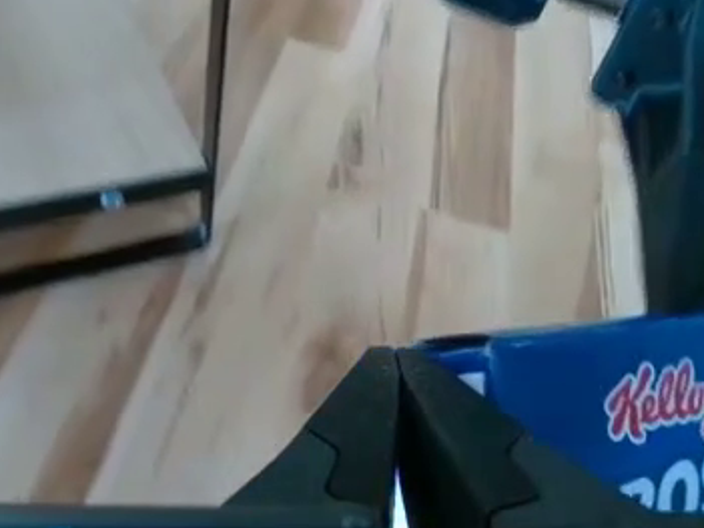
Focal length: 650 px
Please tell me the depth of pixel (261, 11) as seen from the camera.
0.380 m.
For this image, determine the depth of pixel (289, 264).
0.271 m.
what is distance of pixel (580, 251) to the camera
0.312 m.
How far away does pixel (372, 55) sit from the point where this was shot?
0.376 m.
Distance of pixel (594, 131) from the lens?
0.377 m.
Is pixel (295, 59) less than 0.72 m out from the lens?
Yes.
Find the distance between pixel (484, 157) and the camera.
0.339 m.
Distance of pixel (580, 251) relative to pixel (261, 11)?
0.226 m.
